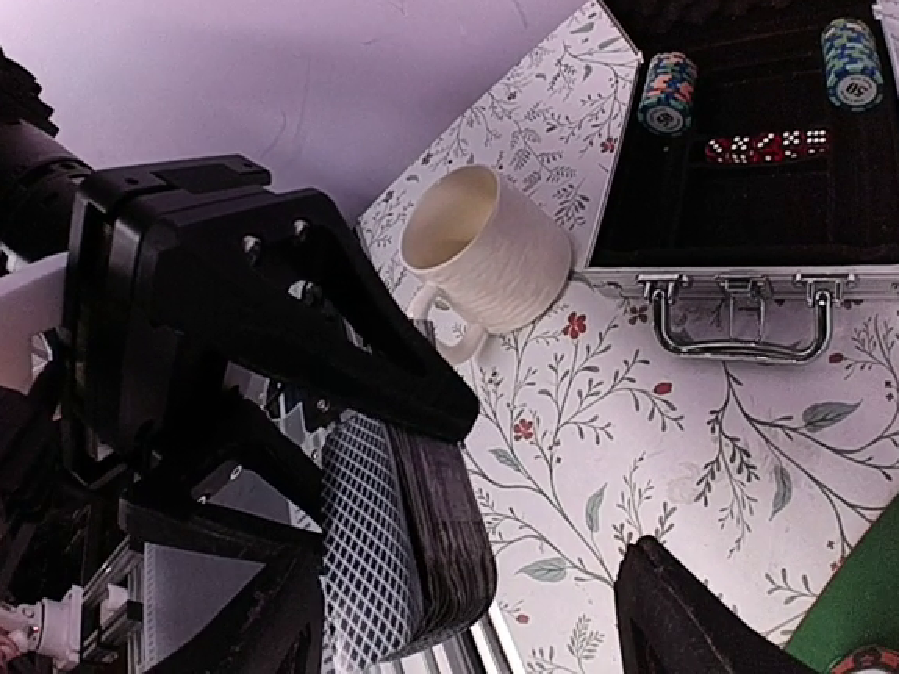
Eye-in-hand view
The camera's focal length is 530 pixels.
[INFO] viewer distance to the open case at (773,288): 251 millimeters
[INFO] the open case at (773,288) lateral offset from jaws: right: 165 millimeters
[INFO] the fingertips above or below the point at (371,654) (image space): above
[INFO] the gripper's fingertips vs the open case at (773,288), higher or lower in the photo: lower
